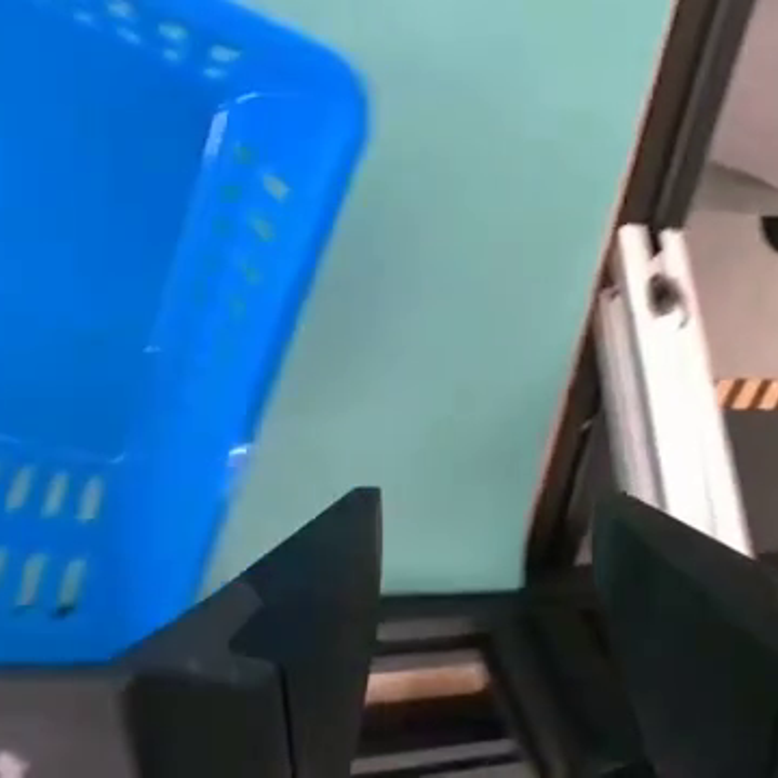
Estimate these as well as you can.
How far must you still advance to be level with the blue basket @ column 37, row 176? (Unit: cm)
5.0cm
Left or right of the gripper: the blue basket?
left
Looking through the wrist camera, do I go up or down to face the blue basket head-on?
up
